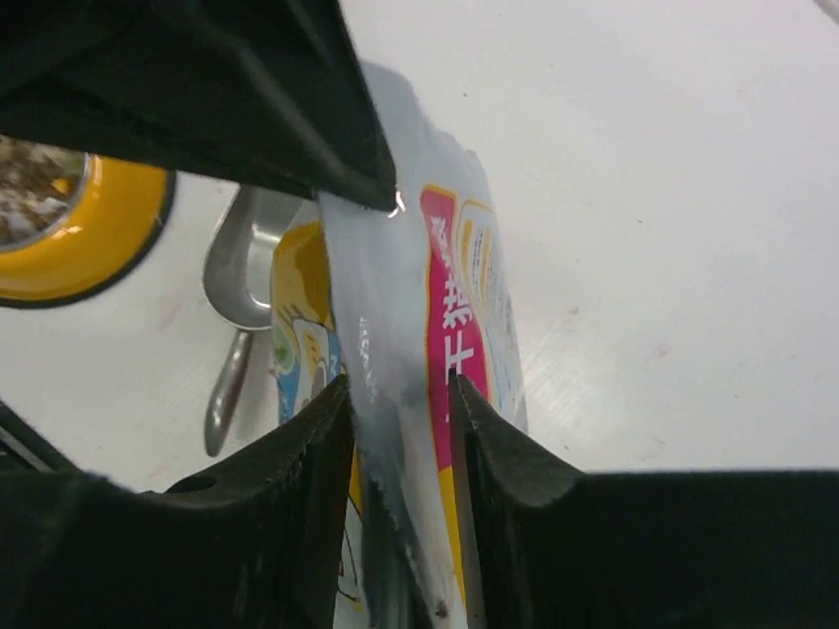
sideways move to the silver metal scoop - Left: 138 millimeters.
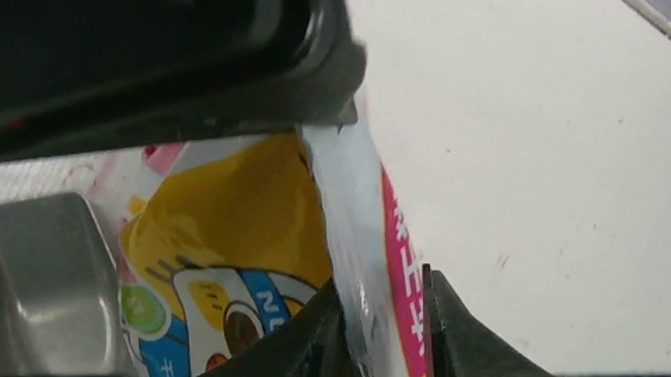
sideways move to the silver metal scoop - Left: 212 millimeters.
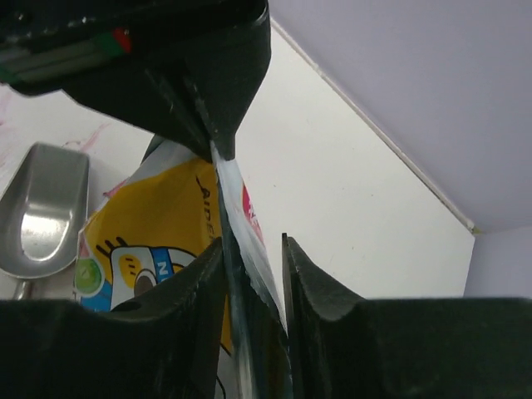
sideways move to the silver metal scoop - Left: 233 millimeters.
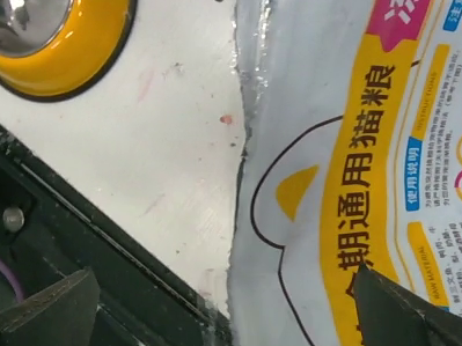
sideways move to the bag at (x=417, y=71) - Right: 80 millimeters.
